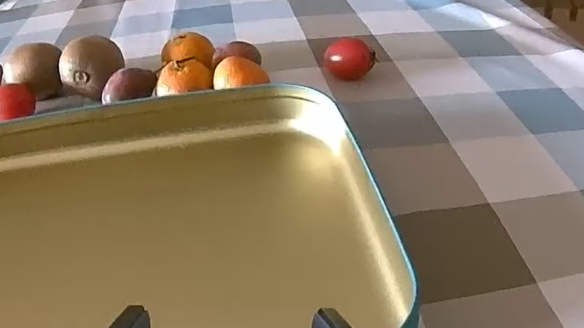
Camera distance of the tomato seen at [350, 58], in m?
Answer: Roughly 0.401m.
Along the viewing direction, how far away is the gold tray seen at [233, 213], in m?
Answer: Estimated at 0.297m.
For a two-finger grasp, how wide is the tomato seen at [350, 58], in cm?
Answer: Roughly 3.5cm.
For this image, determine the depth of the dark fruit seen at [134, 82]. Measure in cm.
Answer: Maybe 38.3cm.
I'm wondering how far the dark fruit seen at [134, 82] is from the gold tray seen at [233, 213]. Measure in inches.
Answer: About 5.5in apart.
